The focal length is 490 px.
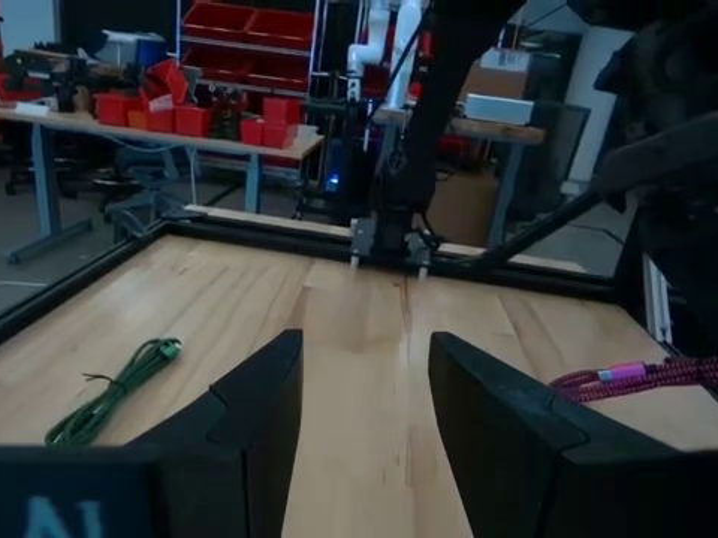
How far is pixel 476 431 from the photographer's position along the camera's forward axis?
0.270 ft

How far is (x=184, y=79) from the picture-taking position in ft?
7.491

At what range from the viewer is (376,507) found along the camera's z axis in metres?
0.336

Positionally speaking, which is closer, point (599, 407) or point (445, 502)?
point (445, 502)

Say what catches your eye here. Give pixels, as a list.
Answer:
- dark green cable [118,390]

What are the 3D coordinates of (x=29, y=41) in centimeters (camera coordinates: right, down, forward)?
(-301.8, -208.8, 422.3)

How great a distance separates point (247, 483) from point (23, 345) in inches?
19.29

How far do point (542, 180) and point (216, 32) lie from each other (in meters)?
2.987

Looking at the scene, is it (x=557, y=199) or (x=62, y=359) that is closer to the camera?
(x=62, y=359)

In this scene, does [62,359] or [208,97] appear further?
[208,97]

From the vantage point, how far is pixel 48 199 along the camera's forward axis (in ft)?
8.874

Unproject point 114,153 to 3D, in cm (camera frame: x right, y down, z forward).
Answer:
(-188.8, -89.4, 361.3)

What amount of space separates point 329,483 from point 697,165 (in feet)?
0.957

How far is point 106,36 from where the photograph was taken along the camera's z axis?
3847 millimetres

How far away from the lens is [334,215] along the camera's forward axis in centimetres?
367.2

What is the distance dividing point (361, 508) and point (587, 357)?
1.237ft

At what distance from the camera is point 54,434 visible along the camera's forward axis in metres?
0.333

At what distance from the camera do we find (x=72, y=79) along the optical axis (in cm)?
241.2
